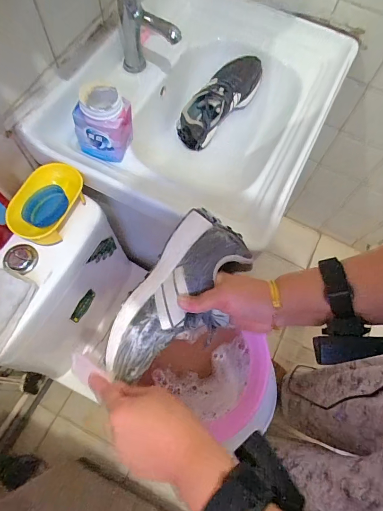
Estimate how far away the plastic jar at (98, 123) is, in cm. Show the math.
Edges: (104, 85), (104, 161)
Real size across the view ≈ 14.0 cm
Size in pixels = 161 - 85 = 76 px
Focal length ≈ 330 px
Depth = focal length × real size / size in pixels = 330 × 14.0 / 76 = 60.8 cm
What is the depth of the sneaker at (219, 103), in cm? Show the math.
Edges: (260, 59), (180, 140)
Real size across the view ≈ 27.2 cm
Size in pixels = √((260 - 180)² + (140 - 59)²) = 114 px
Depth = focal length × real size / size in pixels = 330 × 27.2 / 114 = 78.7 cm
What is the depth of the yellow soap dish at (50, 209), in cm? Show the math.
Edges: (69, 165), (23, 238)
Real size across the view ≈ 15.2 cm
Size in pixels = √((69 - 23)² + (238 - 165)²) = 86 px
Depth = focal length × real size / size in pixels = 330 × 15.2 / 86 = 58.3 cm
